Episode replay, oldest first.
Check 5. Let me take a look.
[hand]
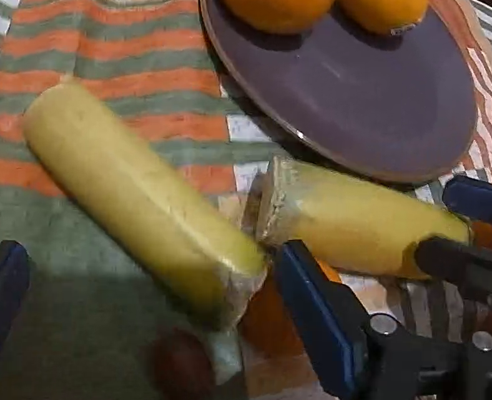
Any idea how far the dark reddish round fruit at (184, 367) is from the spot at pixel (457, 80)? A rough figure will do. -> 10 in or so.
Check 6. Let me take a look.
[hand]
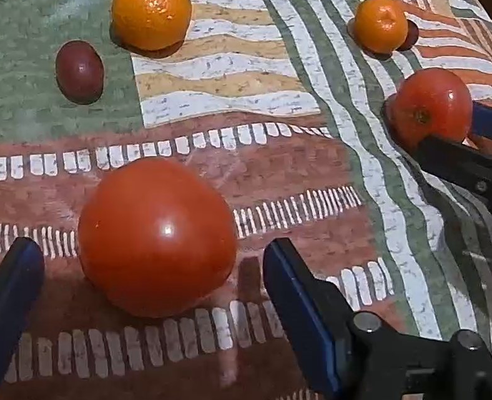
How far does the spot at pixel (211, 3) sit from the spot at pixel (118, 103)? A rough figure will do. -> Around 3 in.
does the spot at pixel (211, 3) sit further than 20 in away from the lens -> No
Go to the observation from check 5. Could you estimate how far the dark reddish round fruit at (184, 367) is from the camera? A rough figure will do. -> 5 in or so.
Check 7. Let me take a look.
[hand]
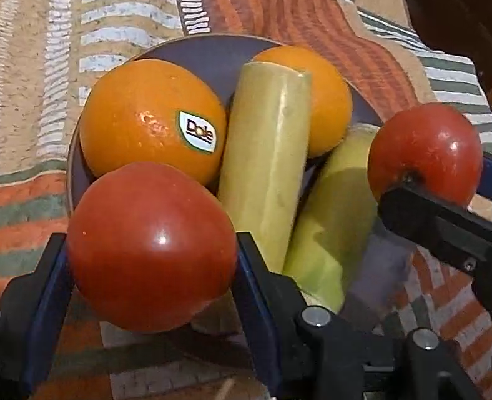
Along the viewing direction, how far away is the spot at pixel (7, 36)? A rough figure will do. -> Somewhere near 7 in.
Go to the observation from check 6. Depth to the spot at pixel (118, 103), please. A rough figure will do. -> About 6 in from the camera.
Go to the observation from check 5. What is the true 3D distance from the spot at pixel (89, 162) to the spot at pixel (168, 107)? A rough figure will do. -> I get 2 in.
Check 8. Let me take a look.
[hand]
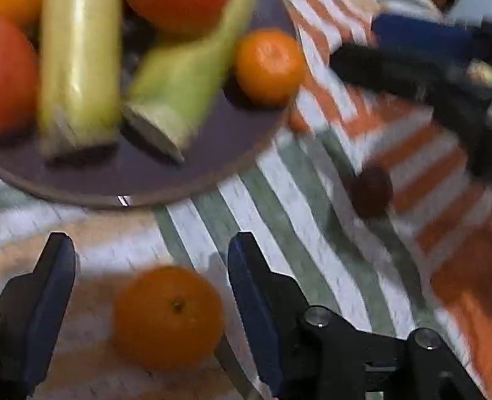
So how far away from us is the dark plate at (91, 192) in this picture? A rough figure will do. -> I'd estimate 6 in.
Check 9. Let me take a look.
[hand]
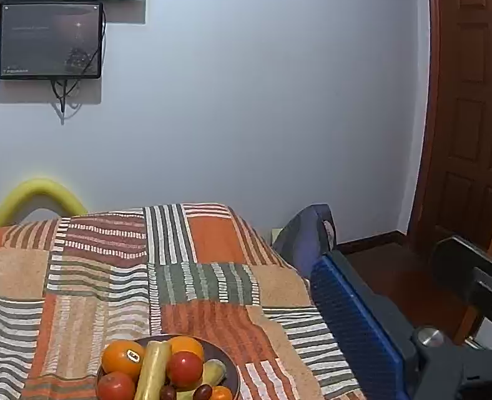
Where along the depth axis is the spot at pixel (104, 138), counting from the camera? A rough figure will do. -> The spot at pixel (104, 138) sits about 57 in away.
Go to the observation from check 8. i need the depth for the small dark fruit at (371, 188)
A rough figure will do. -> I'd estimate 7 in.
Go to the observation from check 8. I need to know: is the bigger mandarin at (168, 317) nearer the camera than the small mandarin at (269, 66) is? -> Yes
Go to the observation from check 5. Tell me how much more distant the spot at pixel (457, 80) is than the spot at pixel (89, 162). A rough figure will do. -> Roughly 4 in.
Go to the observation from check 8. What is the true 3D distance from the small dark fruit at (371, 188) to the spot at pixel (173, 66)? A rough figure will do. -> Roughly 4 in.
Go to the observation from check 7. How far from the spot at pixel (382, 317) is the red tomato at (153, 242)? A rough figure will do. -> Somewhere around 6 in.
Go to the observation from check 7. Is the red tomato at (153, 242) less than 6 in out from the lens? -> Yes
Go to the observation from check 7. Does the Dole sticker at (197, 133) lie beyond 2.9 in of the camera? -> Yes
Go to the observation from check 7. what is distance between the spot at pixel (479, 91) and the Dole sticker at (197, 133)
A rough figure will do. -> 15 in
